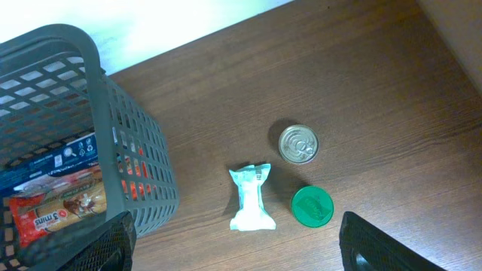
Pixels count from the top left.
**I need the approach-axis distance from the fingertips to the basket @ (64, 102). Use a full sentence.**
The remaining forward travel before the fingers are even with the basket @ (64, 102) is 32.7 cm.

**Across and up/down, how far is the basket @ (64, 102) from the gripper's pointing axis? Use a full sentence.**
The in-plane displacement from the gripper axis to the basket @ (64, 102) amounts to 30.2 cm left and 5.1 cm down.

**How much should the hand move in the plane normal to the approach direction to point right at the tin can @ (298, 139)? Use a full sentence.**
The alignment correction needed for the tin can @ (298, 139) in the gripper's own frame is 11.1 cm right and 13.1 cm down.

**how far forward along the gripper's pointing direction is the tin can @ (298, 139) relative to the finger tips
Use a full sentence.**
Projected onto the approach axis, the distance from the fingertips to the tin can @ (298, 139) comes to 35.0 cm.

